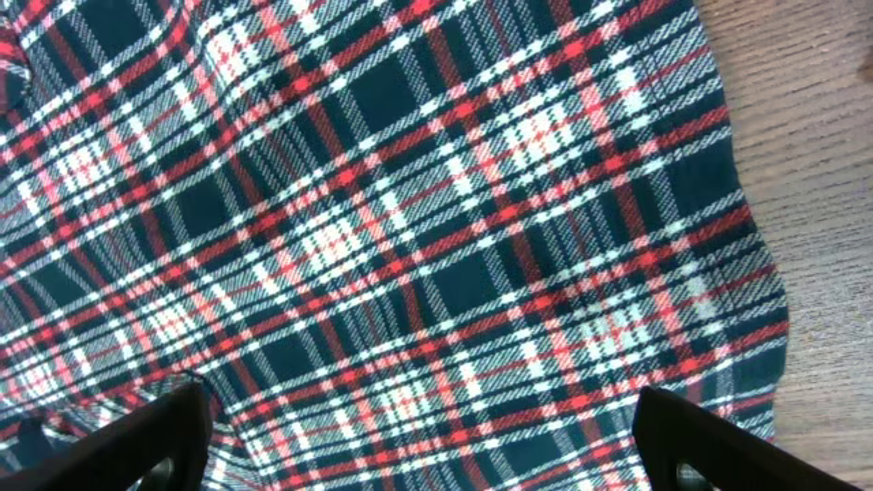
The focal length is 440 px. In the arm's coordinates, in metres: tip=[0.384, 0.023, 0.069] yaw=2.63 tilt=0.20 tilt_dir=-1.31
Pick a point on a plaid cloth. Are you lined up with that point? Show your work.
Plaid cloth: pixel (374, 212)
Where the gripper would land: (461, 278)
Gap right in the picture ≈ -0.033 m
Gap up in the picture ≈ 0.024 m
Picture right, in the arm's axes = (cos(yaw), sin(yaw)) = (cos(2.63), sin(2.63)) = (-0.872, 0.490)
Picture up, in the arm's axes = (-sin(yaw), cos(yaw)) = (-0.490, -0.872)
Move = gap right × picture right + gap up × picture up = -0.033 × (-0.872, 0.490) + 0.024 × (-0.490, -0.872) = (0.017, -0.037) m
Target = tip + move = (0.384, 0.023) + (0.017, -0.037) = (0.401, -0.014) m
Distance to move = √(0.017² + (-0.037)²) = 0.041 m
Lined up (within 0.02 m)? 0.041 ≥ 0.02, so no
